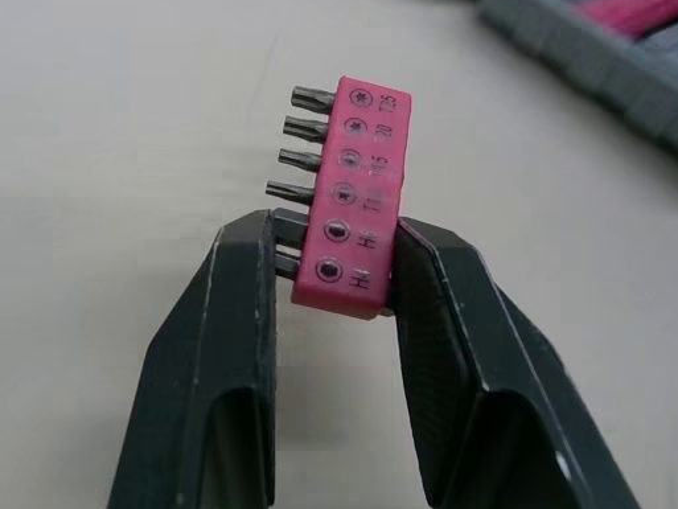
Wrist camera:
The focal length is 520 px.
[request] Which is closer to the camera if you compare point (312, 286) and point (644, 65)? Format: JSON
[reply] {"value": "point (312, 286)"}
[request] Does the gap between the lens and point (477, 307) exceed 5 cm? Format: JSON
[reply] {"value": true}
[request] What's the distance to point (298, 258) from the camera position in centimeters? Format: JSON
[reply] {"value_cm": 9.2}
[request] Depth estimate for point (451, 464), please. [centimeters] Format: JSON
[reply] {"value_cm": 6.5}
